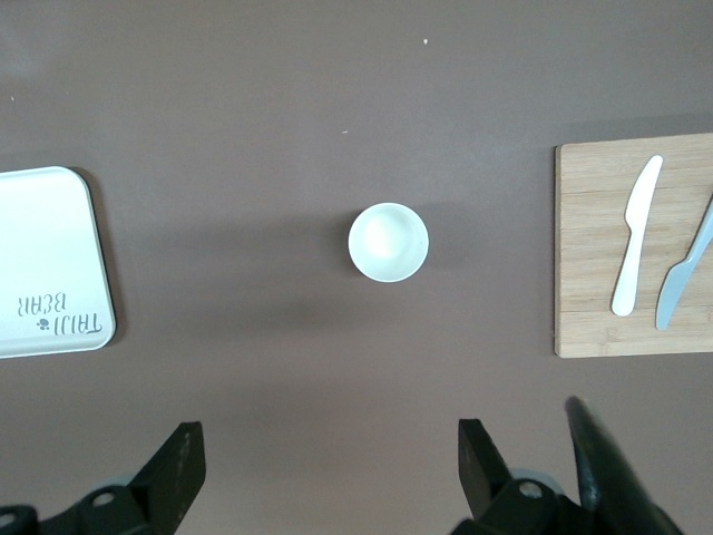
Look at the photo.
Hey, is the wooden board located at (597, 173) within 80 centimetres of your fingertips right now? Answer: yes
